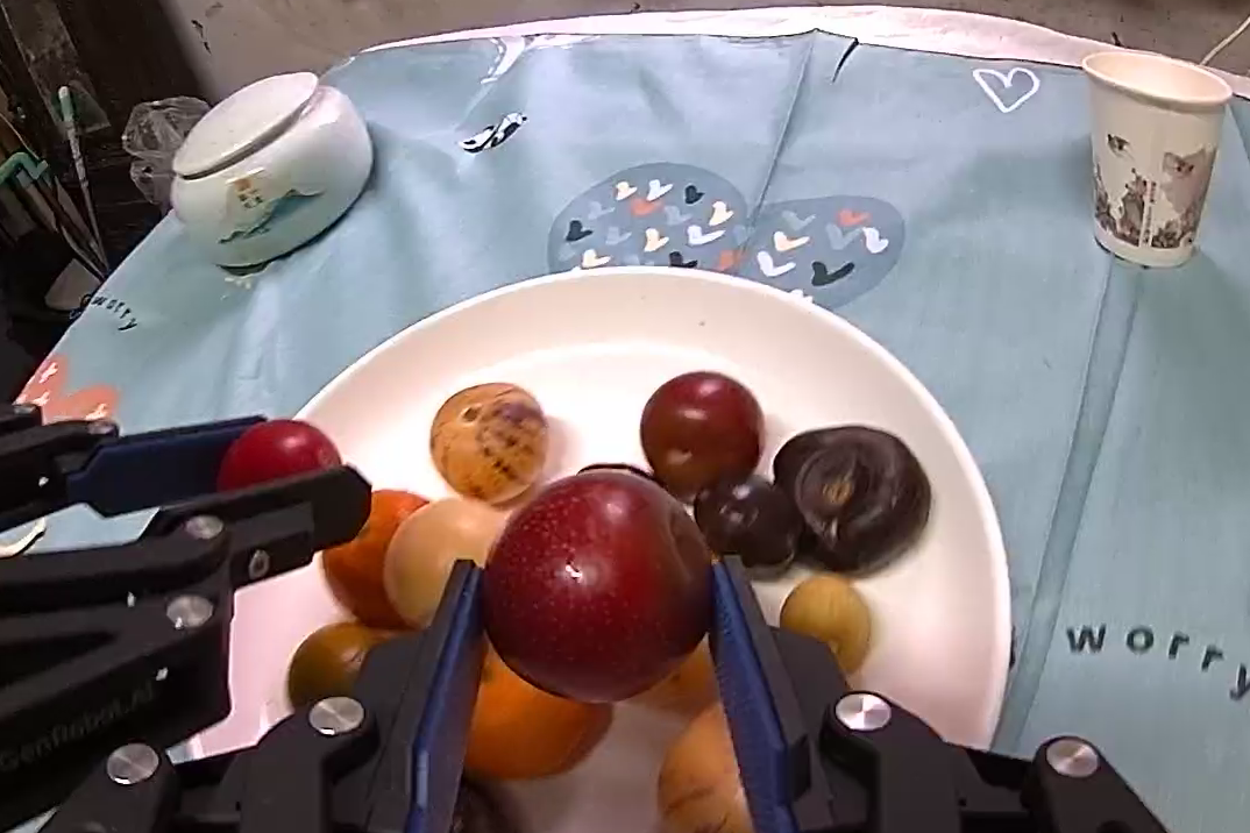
Q: A laser rangefinder at the camera fires one pulse that strikes both the red fruit near 596,581 and the paper cup. Does the reflection off the red fruit near 596,581 come back earlier?
A: yes
Q: Making a two-panel strip of the orange-yellow tomato near 525,733 and the paper cup arranged as they are in the photo, which panel goes on the right, the paper cup or the orange-yellow tomato near 525,733?
A: the paper cup
Q: Which side of the image, right or left, is nearer to the paper cup?
A: right
